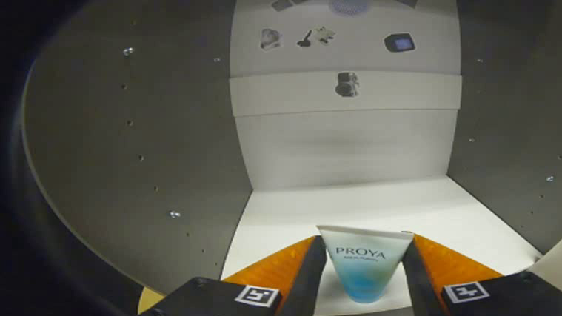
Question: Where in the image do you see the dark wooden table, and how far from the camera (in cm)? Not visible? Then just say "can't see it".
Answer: can't see it

Question: How far back from the lens is point (338,22)?
Answer: 33 cm

Question: What's the distance between point (514,229) and the back wall located at (346,148)? Not visible? Then just say "can't see it".
Answer: 31 cm

Question: What's the camera's distance to point (261,275)?
Answer: 10 cm

